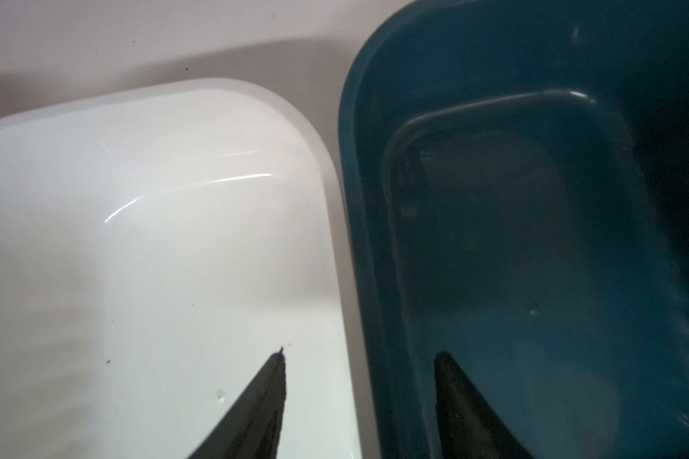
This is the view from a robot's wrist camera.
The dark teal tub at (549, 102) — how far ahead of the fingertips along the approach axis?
Approx. 9.4 cm.
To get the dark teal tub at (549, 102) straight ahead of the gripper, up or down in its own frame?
Up.
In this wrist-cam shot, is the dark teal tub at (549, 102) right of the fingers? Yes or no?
yes
